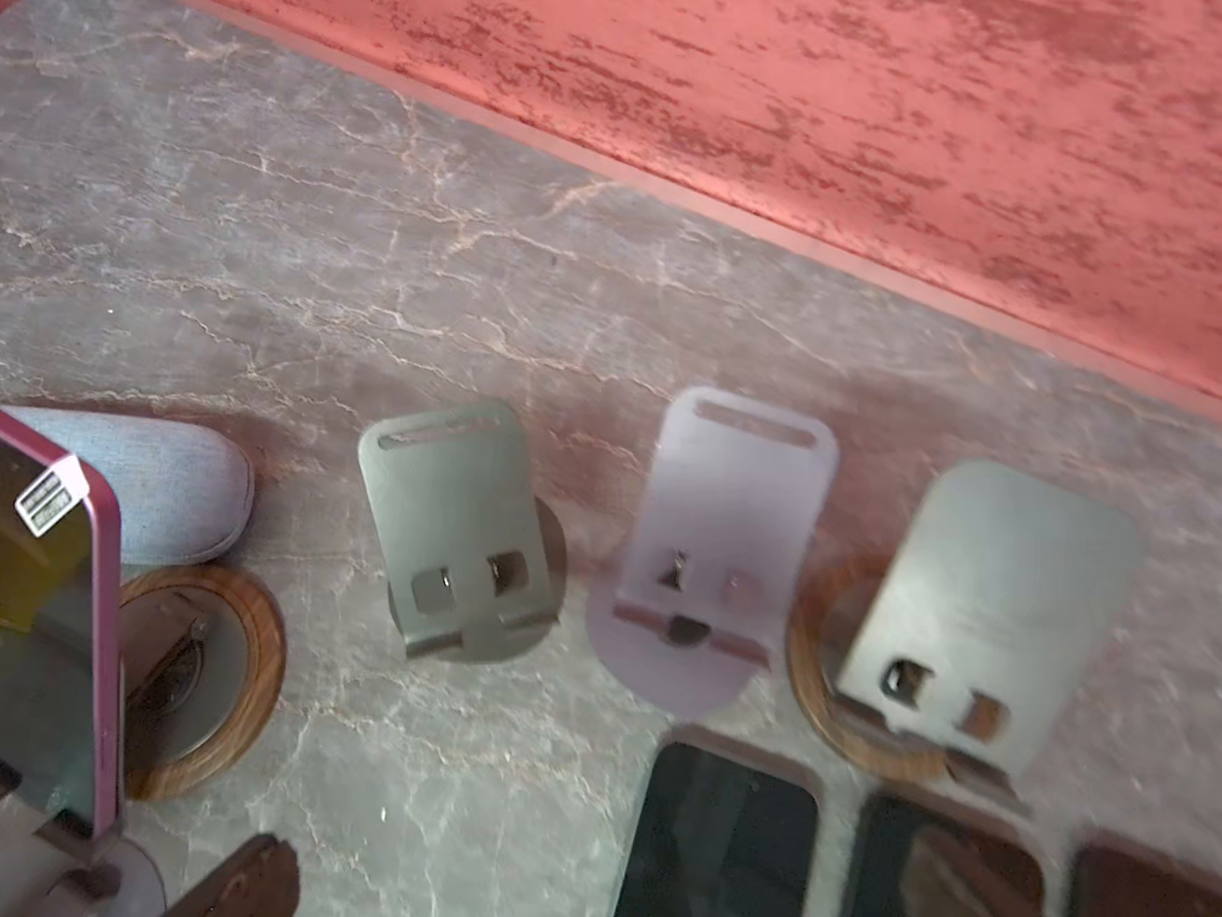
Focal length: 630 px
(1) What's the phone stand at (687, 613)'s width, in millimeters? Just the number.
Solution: 59
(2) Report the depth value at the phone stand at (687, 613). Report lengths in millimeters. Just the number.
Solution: 232
